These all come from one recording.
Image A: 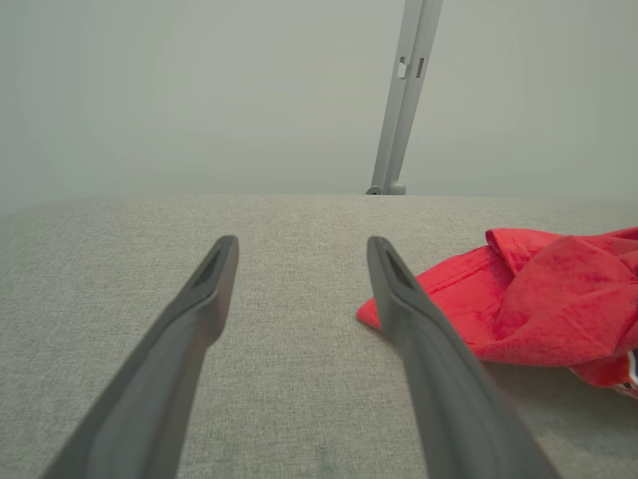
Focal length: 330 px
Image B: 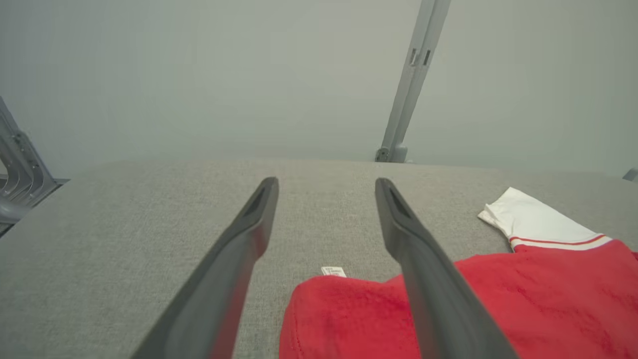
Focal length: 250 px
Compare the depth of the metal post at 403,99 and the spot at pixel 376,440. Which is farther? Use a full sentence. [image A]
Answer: Looking at the metal post at 403,99 and the spot at pixel 376,440, the one further back is the metal post at 403,99.
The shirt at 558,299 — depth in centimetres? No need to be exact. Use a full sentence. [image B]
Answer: The range from the camera to the shirt at 558,299 is 21 cm.
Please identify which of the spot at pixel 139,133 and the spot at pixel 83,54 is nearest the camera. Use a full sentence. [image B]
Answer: Of the spot at pixel 139,133 and the spot at pixel 83,54, nearest the camera position is the spot at pixel 83,54.
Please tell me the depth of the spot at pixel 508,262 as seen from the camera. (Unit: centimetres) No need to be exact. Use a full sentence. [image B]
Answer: Measured from the camera, the spot at pixel 508,262 is 23 cm away.
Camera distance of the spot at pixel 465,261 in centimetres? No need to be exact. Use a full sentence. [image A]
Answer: Looking through the camera, the spot at pixel 465,261 is about 29 cm away.
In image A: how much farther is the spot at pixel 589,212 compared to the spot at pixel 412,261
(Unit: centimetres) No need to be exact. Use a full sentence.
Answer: Behind the spot at pixel 412,261, at a greater camera distance, sits the spot at pixel 589,212, by 14 cm.
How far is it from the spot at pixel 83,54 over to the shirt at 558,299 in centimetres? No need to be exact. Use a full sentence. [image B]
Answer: The Euclidean distance from the spot at pixel 83,54 to the shirt at 558,299 measures 89 cm.
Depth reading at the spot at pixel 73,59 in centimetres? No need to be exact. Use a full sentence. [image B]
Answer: The spot at pixel 73,59 appears at a camera distance of 52 cm.
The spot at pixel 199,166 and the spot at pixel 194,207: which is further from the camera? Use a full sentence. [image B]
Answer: Checking the spot at pixel 199,166 against the spot at pixel 194,207, the farther from the camera turns out to be the spot at pixel 199,166.
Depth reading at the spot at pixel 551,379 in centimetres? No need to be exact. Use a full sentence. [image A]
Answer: The spot at pixel 551,379 lies at roughly 22 cm from the camera.
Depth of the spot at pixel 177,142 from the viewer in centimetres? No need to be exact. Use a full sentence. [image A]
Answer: The distance from the camera to the spot at pixel 177,142 is 63 cm.
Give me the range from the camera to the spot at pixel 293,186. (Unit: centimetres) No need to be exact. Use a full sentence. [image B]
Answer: Looking through the camera, the spot at pixel 293,186 is about 32 cm away.
